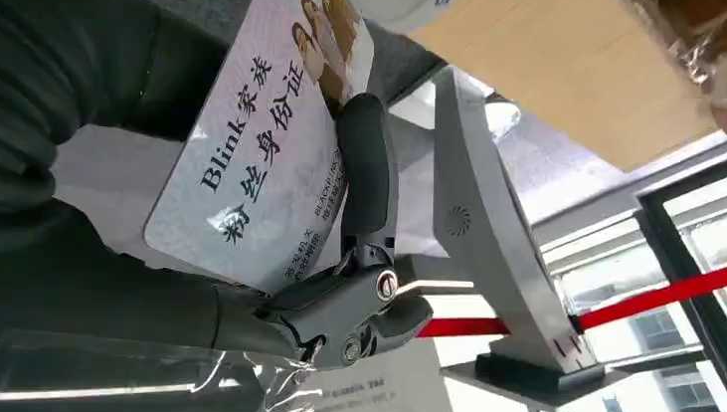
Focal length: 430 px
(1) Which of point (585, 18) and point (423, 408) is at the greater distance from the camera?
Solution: Looks like point (423, 408).
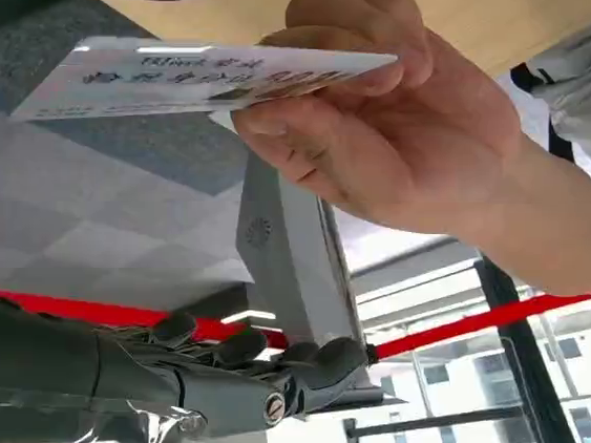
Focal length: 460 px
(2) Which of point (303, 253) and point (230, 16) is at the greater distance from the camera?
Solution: Looks like point (303, 253).
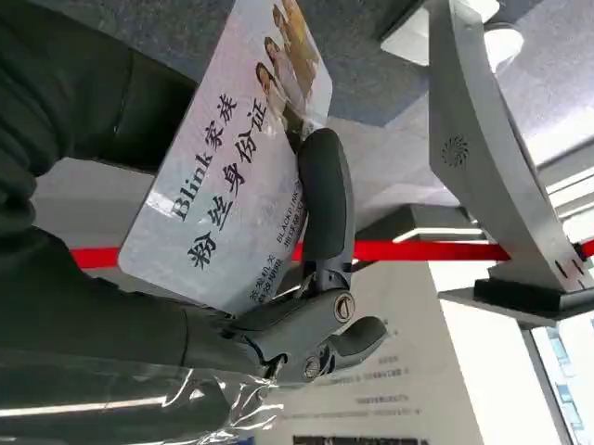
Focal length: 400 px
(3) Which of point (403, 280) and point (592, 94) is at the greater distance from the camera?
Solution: Looks like point (403, 280).
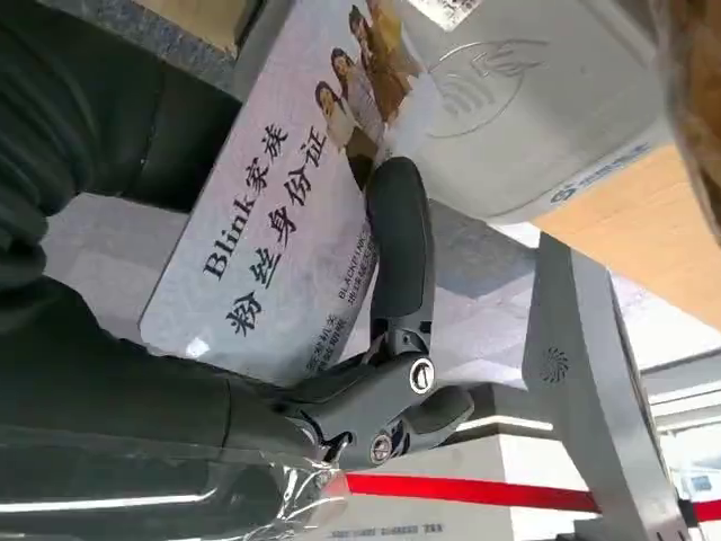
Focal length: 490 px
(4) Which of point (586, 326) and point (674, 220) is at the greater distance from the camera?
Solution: Looks like point (586, 326).
